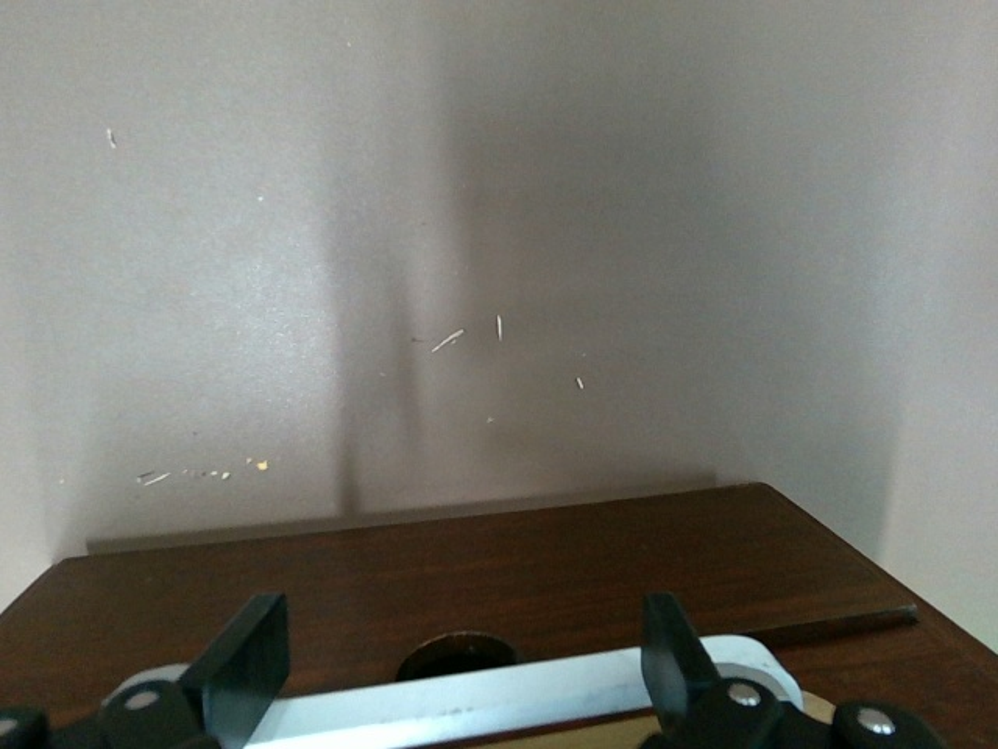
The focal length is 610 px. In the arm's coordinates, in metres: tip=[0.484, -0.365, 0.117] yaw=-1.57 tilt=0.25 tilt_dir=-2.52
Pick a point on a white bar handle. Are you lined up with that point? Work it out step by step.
White bar handle: at (515, 693)
Spot straight below the gripper: (465, 609)
Gap right in the picture ≈ 0.008 m
Gap up in the picture ≈ 0.000 m
Picture right, in the arm's axes = (cos(yaw), sin(yaw)) = (cos(-1.57), sin(-1.57)) = (0.001, -1.000)
Picture up, in the arm's axes = (-sin(yaw), cos(yaw)) = (1.000, 0.001)
Move = gap right · picture right + gap up · picture up = 0.008 · (0.001, -1.000) + 0.000 · (1.000, 0.001) = (0.000, -0.008) m
Target = tip + move = (0.484, -0.365) + (0.000, -0.008) = (0.484, -0.373) m
Length of the move = √(0.000² + (-0.008)²) = 0.008 m
Lined up (within 0.02 m)? 0.008 < 0.02, so yes
